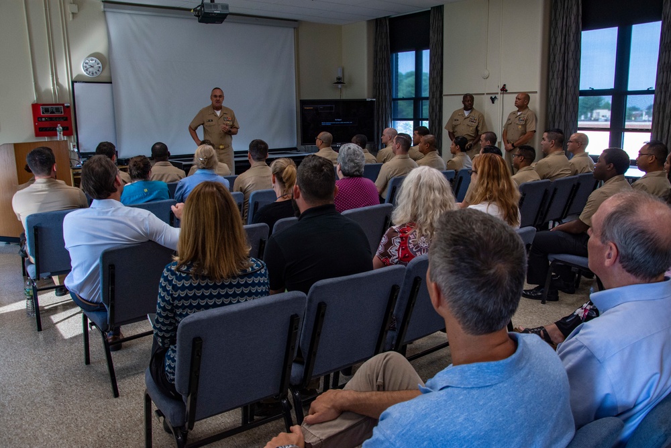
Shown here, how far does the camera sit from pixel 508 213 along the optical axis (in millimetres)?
3408

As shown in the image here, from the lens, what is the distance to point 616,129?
7.66 m

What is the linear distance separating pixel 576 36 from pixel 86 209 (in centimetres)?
726

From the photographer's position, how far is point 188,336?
1.79m

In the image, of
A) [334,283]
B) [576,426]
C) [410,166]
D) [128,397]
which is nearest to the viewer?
[576,426]

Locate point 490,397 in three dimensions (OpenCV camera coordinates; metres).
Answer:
(0.31, 0.34, 1.05)

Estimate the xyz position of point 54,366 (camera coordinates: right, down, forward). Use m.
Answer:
(-1.70, 0.86, 3.21)

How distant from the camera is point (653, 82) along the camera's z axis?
23.4 feet

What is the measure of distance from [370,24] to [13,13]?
6128 mm

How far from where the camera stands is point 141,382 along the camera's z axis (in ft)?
9.88

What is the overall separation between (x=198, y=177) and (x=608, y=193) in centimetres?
329

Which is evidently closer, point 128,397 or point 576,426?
point 576,426

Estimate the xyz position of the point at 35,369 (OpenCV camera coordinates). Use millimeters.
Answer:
(-1792, 867, 3178)

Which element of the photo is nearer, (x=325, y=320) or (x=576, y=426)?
(x=576, y=426)

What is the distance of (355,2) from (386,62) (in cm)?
197

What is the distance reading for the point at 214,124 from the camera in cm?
845

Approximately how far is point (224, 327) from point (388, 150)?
20.9 feet

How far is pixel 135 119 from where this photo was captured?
868 cm

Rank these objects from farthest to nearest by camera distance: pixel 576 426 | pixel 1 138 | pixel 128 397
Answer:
pixel 1 138 > pixel 128 397 > pixel 576 426

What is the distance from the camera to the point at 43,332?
371 cm

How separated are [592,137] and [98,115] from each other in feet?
24.7

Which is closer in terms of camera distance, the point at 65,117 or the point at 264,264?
the point at 264,264

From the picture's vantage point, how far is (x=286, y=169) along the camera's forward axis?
3660 mm
